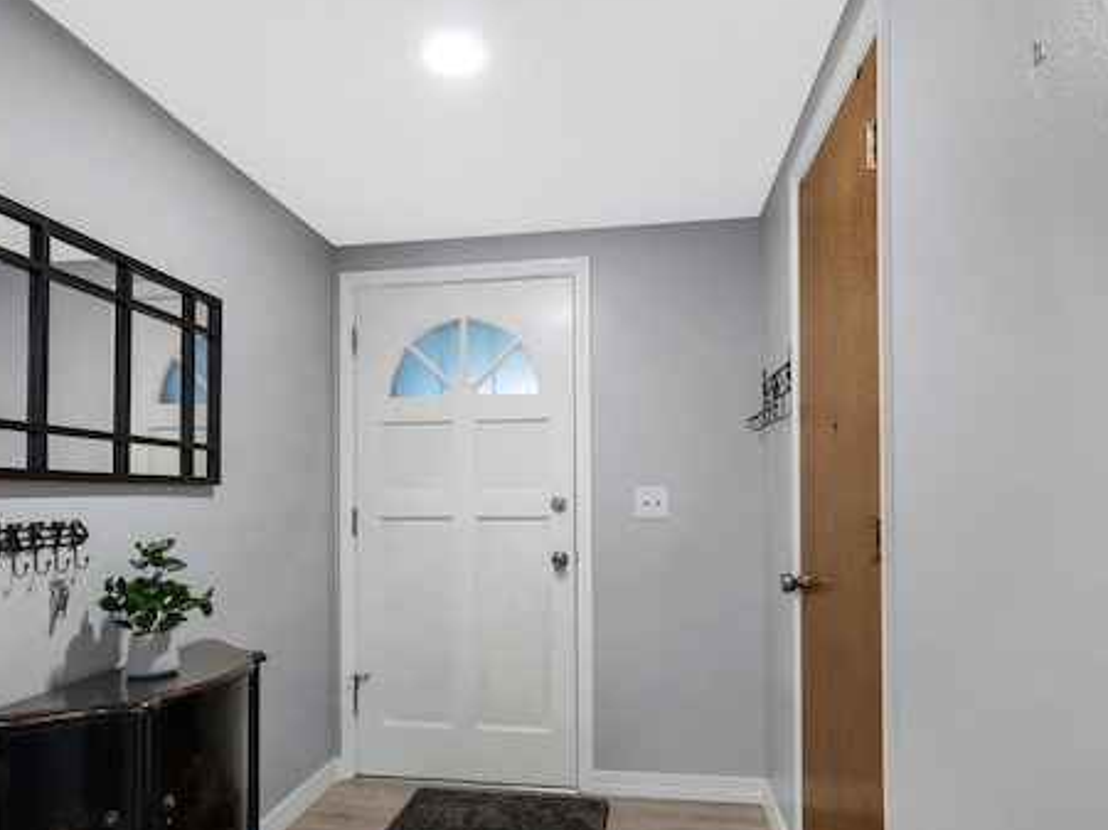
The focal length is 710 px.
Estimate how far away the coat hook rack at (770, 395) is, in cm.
253.1
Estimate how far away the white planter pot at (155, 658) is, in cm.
171.8
